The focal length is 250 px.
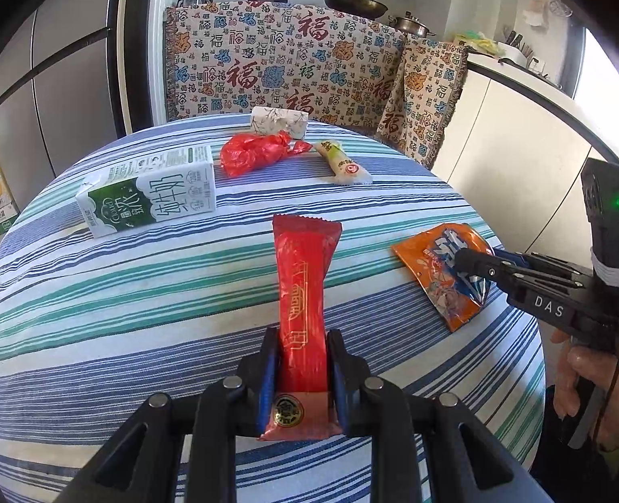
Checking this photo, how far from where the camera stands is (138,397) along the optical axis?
9.1cm

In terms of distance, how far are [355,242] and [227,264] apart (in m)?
0.10

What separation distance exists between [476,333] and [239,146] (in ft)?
0.90

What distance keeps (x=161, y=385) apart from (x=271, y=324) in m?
0.07

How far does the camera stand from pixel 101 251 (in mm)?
149

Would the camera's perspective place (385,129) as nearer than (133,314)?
No

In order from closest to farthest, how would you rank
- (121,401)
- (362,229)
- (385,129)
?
(121,401)
(362,229)
(385,129)

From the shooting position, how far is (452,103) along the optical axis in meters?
0.69

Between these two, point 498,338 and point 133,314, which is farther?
point 498,338

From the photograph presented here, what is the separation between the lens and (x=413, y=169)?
346 mm

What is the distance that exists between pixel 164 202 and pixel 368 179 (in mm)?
201

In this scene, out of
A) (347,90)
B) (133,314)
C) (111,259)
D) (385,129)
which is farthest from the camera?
(385,129)

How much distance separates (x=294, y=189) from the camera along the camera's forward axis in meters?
0.24

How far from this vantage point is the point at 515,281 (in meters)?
0.12

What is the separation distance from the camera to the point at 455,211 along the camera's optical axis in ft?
0.93

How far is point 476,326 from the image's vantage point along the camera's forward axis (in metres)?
0.16

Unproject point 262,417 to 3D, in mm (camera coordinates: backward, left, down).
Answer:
(-61, 14, 50)

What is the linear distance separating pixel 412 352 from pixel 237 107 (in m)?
1.01

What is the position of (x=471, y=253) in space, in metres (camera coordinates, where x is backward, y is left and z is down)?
(-0.164, -0.127, -0.001)

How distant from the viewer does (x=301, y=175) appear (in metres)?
0.26

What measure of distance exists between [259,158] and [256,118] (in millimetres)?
114

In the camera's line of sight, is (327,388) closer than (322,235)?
Yes

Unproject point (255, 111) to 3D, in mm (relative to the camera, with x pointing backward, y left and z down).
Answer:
(-301, 73, -197)
